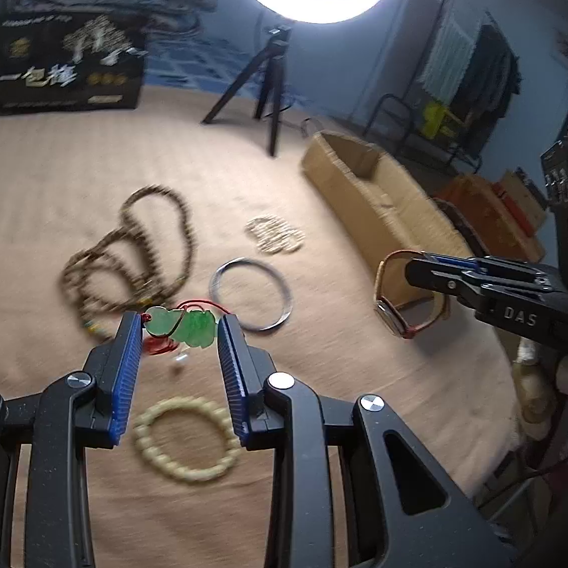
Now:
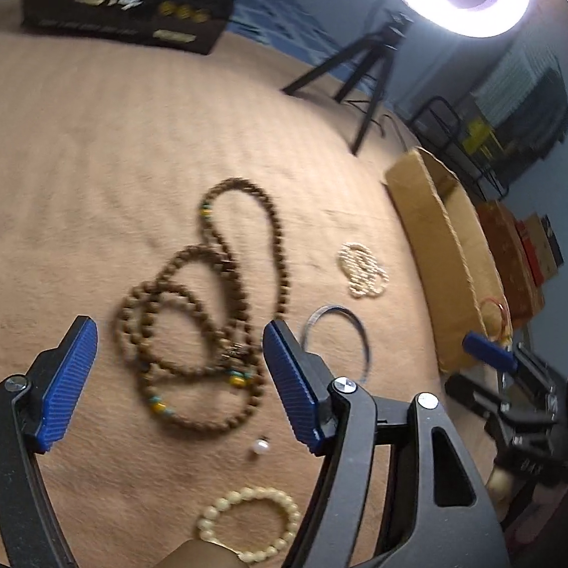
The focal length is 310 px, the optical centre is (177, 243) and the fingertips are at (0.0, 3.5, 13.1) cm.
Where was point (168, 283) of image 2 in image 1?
[98, 253]
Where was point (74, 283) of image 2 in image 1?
[37, 260]
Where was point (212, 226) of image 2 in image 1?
[131, 218]
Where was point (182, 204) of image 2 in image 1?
[110, 208]
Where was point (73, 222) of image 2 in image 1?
[36, 227]
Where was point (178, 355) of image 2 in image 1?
[107, 295]
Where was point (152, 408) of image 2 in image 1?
[88, 330]
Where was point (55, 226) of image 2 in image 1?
[24, 230]
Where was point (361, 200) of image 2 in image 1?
[274, 186]
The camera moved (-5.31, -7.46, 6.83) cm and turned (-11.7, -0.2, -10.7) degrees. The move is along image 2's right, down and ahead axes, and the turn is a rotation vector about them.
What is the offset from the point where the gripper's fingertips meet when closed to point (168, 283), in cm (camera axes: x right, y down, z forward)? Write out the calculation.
Match in image 1: (98, 253)
Lens distortion: small
With the camera's turn undone = (98, 253) rotated by (11.7, 0.2, 10.7) degrees = (103, 174)
Disparity in y = 174 - 283 = -109 px
Pixels from centre = 174 - 243 = -69 px
Depth = (focal length * move down - pixels from centre * move ahead) / disparity = (310 * (-7.46) - (-69) * 6.83) / (-109) = (-2312.6 - (-471.27)) / (-109) = -1841.33 / (-109) = 16.9 cm
Right of the camera = (x - centre x) * depth / focal length = (168 - 177) * 16.9 / 310 = -0.5 cm
Down from the camera = (y - centre y) * depth / focal length = (283 - 243) * 16.9 / 310 = 2.2 cm
From the fingertips = (right, down, depth) - fingertips = (-0.5, 2.2, 16.9) - (0.0, 3.5, 13.1) = (-0.5, -1.3, 3.8) cm
Between the fingers? no
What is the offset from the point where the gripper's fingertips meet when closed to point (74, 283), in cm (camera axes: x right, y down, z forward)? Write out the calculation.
Match in image 1: (37, 260)
Lens distortion: small
With the camera's turn undone = (37, 260) rotated by (11.7, 0.2, 10.7) degrees = (41, 170)
Disparity in y = 170 - 283 = -113 px
Pixels from centre = 170 - 243 = -73 px
Depth = (focal length * move down - pixels from centre * move ahead) / disparity = (310 * (-7.46) - (-73) * 6.83) / (-113) = (-2312.6 - (-498.59)) / (-113) = -1814.01 / (-113) = 16.1 cm
Right of the camera ~ -5.5 cm
Down from the camera ~ 2.1 cm
From the fingertips = (right, down, depth) - fingertips = (-5.5, 2.1, 16.1) - (0.0, 3.5, 13.1) = (-5.5, -1.4, 3.0) cm
Between the fingers? no
